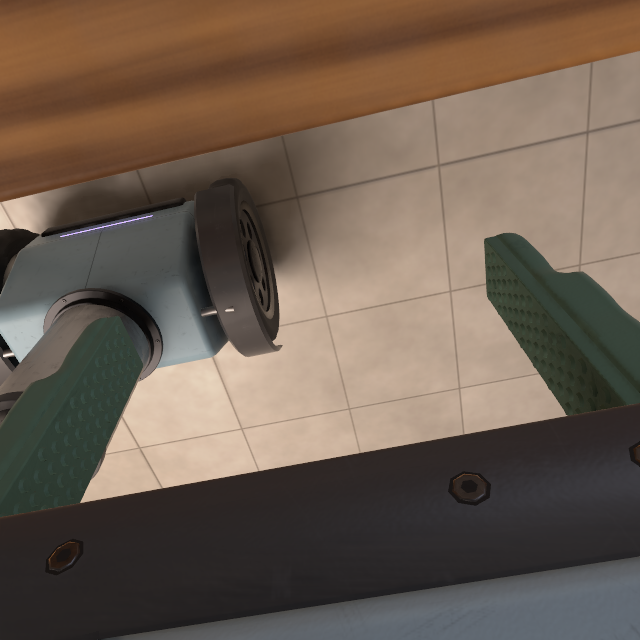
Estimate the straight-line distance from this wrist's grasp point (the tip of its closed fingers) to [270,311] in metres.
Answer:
0.891

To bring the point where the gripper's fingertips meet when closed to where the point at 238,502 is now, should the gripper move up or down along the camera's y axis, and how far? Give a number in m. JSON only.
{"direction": "down", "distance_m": 0.028}

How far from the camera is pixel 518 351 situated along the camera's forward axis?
1349 mm

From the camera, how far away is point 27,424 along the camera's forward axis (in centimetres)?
11.1

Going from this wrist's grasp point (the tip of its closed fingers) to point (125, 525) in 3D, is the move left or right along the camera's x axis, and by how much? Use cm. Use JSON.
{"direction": "left", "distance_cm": 2.0}

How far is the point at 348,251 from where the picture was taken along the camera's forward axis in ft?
3.883

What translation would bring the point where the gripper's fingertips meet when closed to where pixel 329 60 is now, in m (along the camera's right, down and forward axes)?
(0.011, -0.146, 0.134)

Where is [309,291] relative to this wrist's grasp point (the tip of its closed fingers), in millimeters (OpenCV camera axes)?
(-21, -67, 1083)

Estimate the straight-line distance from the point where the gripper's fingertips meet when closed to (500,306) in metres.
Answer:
0.057

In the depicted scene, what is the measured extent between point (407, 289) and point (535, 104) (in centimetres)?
48.4

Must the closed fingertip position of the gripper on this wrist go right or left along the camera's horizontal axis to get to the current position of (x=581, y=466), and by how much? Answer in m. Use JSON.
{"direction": "right", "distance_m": 0.035}

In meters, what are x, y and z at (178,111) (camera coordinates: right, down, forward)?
(-0.085, -0.125, 0.298)

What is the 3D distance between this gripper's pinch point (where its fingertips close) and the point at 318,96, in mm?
193

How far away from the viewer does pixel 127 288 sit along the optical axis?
813 millimetres

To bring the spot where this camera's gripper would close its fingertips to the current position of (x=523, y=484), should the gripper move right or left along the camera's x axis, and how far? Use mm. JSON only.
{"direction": "right", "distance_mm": 28}

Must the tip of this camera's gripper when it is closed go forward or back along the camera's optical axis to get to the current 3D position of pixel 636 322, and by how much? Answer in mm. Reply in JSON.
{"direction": "back", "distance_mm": 57}

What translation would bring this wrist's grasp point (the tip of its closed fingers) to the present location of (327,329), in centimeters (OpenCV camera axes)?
(2.5, 2.9, 114.2)

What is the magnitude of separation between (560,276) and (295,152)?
101.6 cm

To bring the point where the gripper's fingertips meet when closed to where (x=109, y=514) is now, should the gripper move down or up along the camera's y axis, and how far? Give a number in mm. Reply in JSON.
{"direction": "down", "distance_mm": 30}

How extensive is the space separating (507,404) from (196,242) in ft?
3.341
